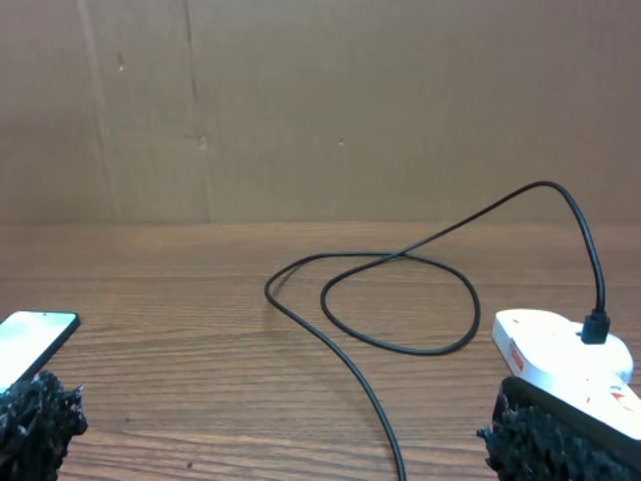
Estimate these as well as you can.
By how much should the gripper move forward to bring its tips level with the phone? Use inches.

9.4

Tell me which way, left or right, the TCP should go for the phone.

left

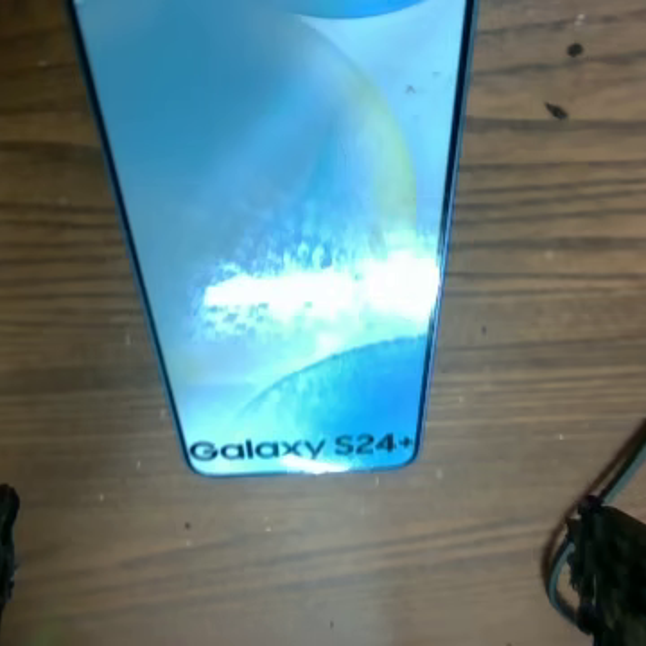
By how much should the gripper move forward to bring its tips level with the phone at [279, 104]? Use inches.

2.1

